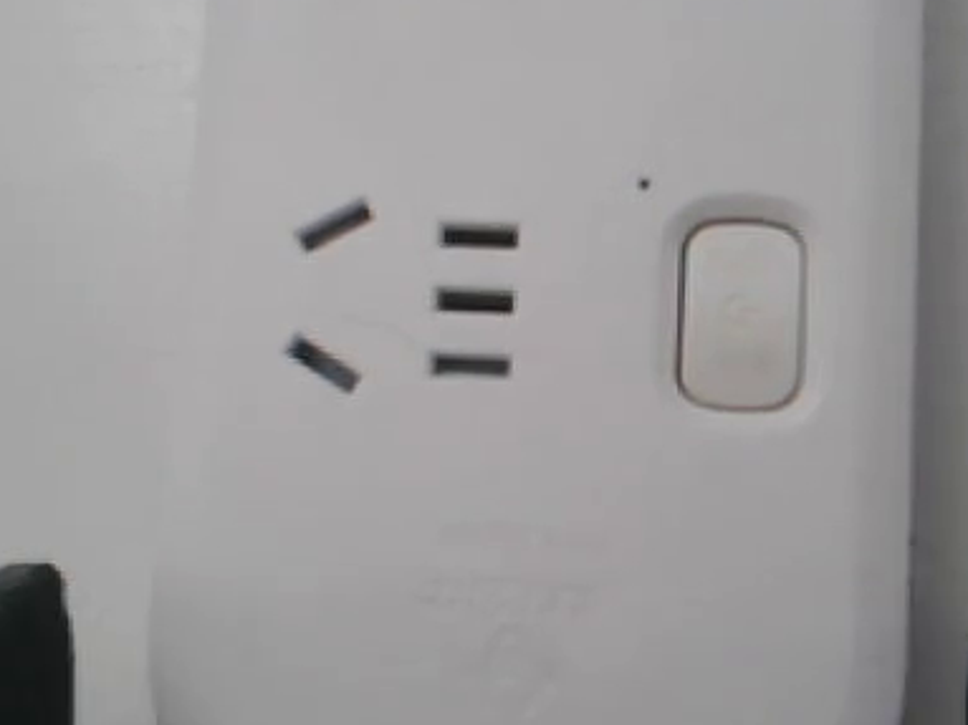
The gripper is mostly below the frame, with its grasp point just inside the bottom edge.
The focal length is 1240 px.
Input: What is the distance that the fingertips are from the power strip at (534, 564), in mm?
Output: About 17 mm.
